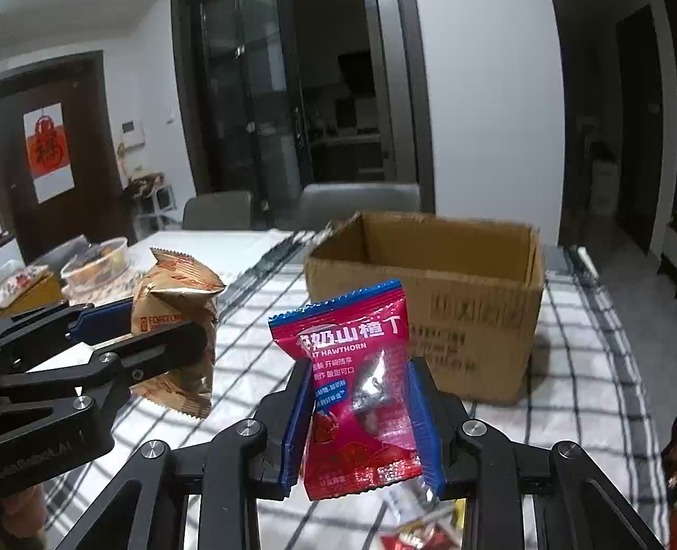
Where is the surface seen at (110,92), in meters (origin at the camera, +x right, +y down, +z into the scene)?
(-1.706, -1.331, 1.689)

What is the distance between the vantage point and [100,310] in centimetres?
13.5

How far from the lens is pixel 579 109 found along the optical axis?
2.474 m

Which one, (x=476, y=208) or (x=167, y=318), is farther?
(x=476, y=208)

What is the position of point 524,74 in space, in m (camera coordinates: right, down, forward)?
(0.733, -0.817, 0.980)

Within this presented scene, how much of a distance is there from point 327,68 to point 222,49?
2.077 meters

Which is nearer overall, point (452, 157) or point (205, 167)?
point (452, 157)

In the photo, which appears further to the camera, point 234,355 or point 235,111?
point 235,111

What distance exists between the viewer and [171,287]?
0.134 m

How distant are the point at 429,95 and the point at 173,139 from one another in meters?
1.694

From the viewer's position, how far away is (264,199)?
6.503ft

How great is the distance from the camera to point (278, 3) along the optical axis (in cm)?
129.9

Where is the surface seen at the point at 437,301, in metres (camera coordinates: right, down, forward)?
(0.084, 0.023, 0.271)

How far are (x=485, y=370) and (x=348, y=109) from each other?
3.879 metres

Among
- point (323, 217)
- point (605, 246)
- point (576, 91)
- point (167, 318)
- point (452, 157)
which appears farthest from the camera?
point (576, 91)

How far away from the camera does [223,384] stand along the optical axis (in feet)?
1.284

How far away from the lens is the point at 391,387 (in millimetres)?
110

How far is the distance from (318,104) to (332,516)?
13.544 feet

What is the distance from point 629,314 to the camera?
1274 millimetres

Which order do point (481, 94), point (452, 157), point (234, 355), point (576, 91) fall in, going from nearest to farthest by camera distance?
point (234, 355) < point (481, 94) < point (452, 157) < point (576, 91)

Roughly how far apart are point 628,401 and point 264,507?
0.398m

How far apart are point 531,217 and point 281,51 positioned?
5.029 ft

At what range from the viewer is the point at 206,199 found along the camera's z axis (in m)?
1.064
